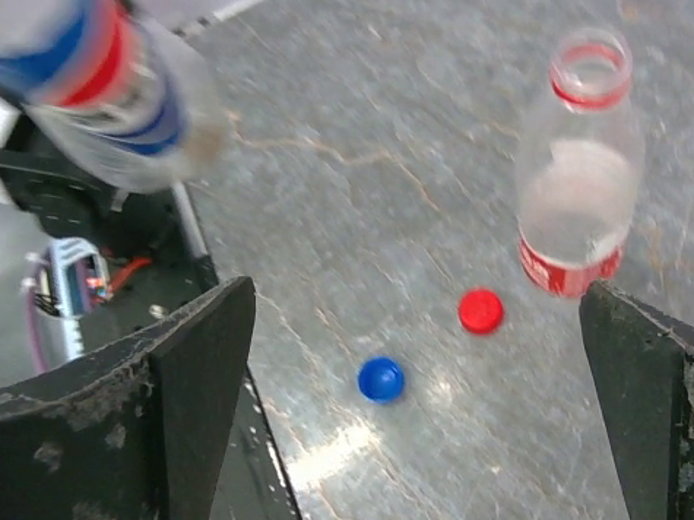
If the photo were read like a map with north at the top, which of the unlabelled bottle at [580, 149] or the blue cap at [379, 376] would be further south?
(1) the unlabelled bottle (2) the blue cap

2

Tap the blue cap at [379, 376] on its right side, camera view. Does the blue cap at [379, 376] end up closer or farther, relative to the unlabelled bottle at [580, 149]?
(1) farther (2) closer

1

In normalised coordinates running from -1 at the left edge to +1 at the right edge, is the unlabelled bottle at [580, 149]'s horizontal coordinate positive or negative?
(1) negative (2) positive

2

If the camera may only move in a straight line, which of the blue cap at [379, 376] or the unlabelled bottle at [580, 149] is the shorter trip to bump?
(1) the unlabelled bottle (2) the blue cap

1

